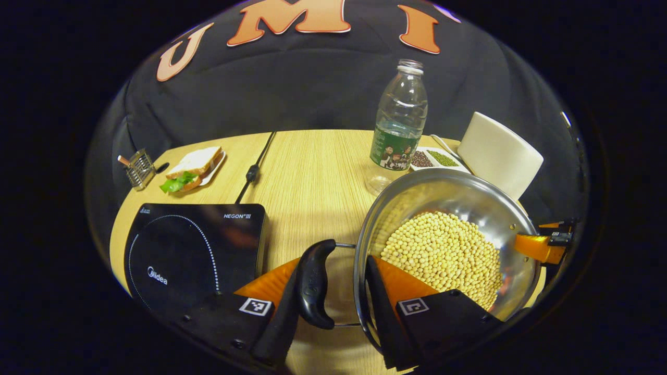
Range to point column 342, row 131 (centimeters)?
43 cm
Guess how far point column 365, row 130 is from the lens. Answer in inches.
17 in
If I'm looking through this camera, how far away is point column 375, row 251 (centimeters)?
16 cm
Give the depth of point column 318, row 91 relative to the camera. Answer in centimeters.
38 cm
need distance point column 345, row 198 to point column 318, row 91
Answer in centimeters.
35 cm
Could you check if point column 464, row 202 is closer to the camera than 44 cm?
yes
